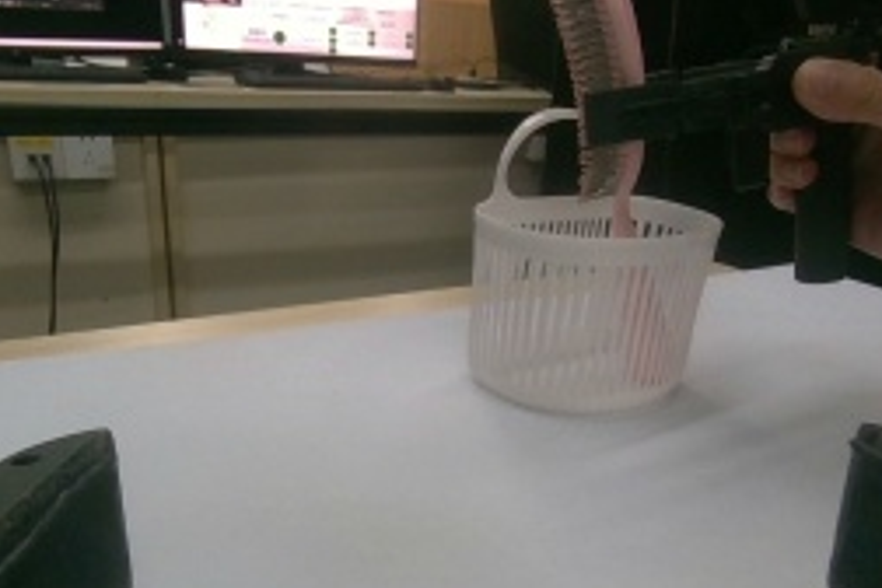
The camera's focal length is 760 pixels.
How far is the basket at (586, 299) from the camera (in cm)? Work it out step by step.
Actual size ≈ 11.6 cm
Opposite edges: (476, 238), (696, 297)
Apparent size = √((696 − 476)² + (297 − 238)²) = 228 px
Depth = focal length × actual size / apparent size = 760 × 11.6 / 228 = 38.7 cm
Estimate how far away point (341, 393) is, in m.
0.41
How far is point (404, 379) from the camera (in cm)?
42.6
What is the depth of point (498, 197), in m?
0.41
